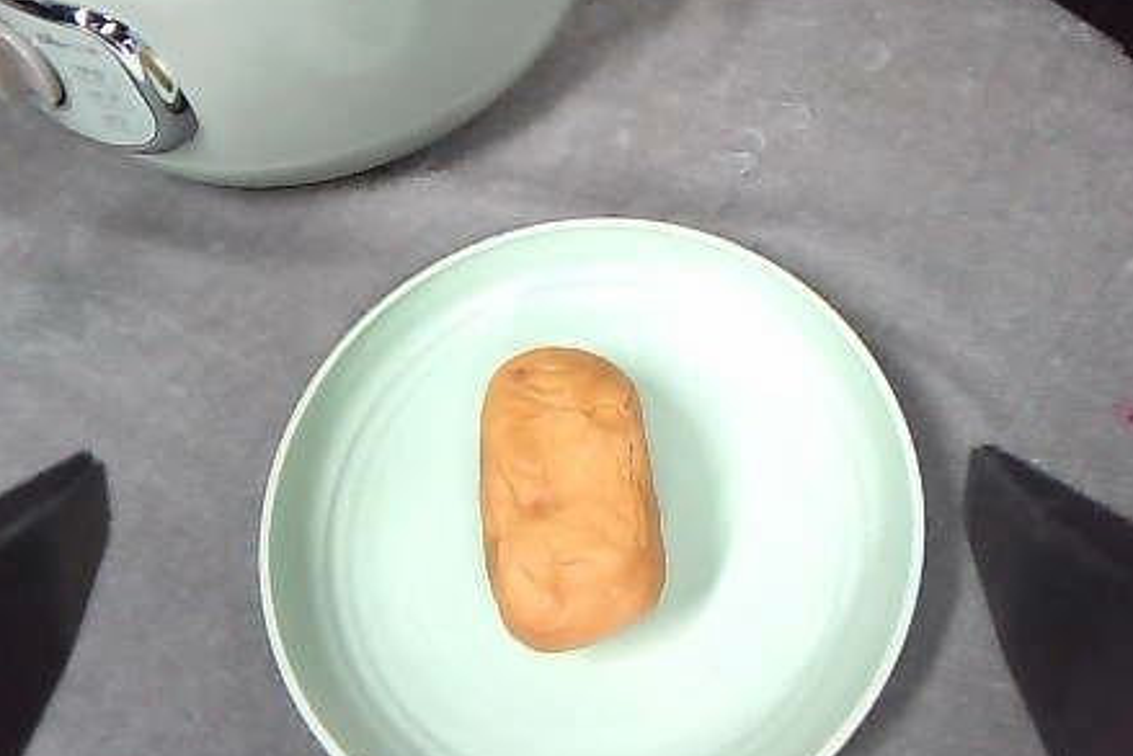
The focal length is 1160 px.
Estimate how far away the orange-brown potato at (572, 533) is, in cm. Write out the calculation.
True size ≈ 8.5 cm
Opposite edges: (549, 350), (586, 642)
Size in the image = sqrt((586 - 549)^2 + (642 - 350)^2) = 294 px
Depth = focal length * true size / size in the image = 1160 * 8.5 / 294 = 33.5 cm
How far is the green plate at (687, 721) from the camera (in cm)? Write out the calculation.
True size ≈ 19.8 cm
Opposite edges: (264, 525), (922, 525)
Size in the image = 922 - 264 = 658 px
Depth = focal length * true size / size in the image = 1160 * 19.8 / 658 = 34.9 cm
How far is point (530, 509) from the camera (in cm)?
31.3
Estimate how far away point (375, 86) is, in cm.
42.3
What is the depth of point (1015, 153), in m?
0.426
